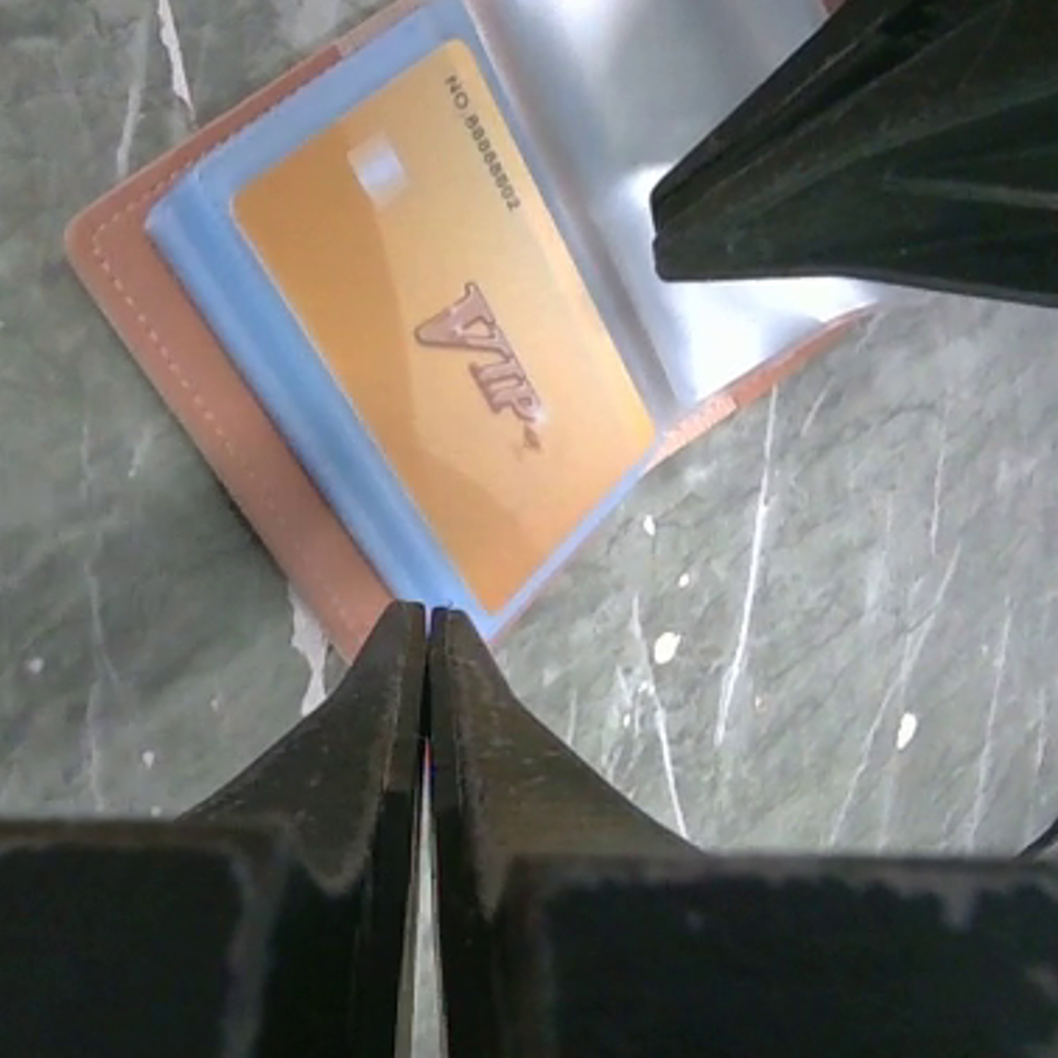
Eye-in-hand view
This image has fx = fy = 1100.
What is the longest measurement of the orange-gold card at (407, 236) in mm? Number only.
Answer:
84
